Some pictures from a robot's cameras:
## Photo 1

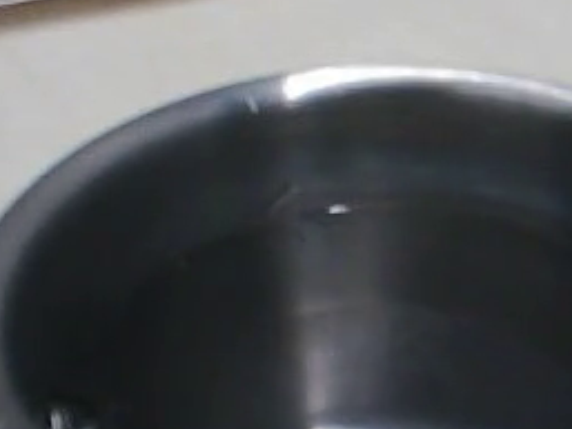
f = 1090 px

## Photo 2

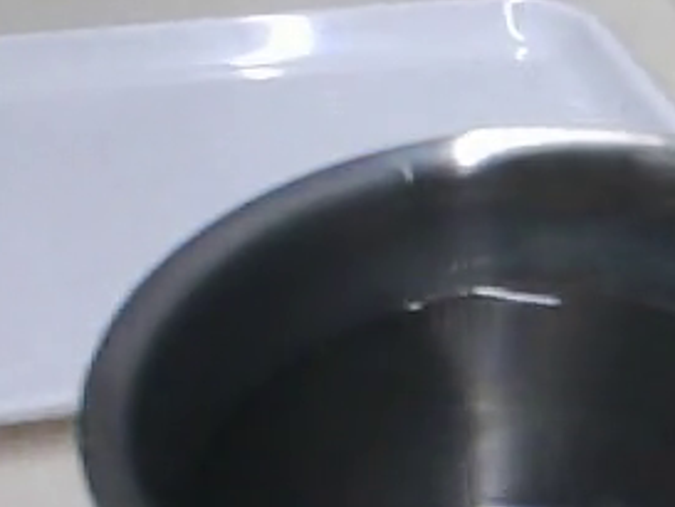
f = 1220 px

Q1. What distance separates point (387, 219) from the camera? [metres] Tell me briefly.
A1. Maybe 0.133 metres.

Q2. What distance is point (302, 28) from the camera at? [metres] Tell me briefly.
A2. 0.439 metres, roughly.

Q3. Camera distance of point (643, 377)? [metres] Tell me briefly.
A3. It's 0.137 metres away.

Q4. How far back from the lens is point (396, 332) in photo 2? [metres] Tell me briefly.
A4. 0.138 metres from the camera.

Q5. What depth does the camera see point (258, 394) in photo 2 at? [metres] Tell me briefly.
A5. Close to 0.129 metres.

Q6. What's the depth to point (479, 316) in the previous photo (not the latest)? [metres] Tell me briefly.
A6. 0.141 metres, roughly.

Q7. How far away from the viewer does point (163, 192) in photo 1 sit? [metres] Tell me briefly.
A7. Maybe 0.127 metres.

